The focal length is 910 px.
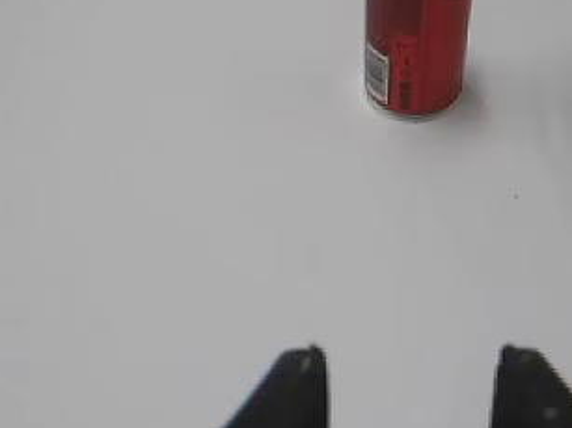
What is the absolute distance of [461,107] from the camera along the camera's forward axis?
0.52m

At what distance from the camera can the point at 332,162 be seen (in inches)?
19.57

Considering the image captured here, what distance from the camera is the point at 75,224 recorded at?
0.48 metres

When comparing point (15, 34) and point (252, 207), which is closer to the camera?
point (252, 207)

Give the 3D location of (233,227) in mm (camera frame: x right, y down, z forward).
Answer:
(-26, 7, 472)

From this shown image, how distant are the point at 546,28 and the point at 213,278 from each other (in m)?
0.27

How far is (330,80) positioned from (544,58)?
5.17 inches

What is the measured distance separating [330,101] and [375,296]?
5.62 inches

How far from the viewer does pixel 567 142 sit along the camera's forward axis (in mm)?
492

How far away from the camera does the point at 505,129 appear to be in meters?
0.50

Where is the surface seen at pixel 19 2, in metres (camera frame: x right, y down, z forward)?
(-0.172, -0.138, 0.618)

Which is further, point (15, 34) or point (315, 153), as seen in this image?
point (15, 34)

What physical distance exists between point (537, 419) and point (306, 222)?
1.234 ft

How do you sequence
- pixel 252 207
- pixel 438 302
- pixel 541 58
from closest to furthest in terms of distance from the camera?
1. pixel 438 302
2. pixel 252 207
3. pixel 541 58

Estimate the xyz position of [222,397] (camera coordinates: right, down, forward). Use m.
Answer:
(-0.027, 0.080, 0.408)

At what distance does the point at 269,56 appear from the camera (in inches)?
22.12

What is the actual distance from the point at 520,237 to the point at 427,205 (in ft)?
0.17

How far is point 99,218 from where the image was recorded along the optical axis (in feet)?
1.59

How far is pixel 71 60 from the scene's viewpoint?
57.4 cm

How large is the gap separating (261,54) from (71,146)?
0.12 m

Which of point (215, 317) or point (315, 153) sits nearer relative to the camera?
point (215, 317)

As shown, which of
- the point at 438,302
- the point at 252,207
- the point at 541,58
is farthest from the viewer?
the point at 541,58

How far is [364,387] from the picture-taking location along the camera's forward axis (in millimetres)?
404
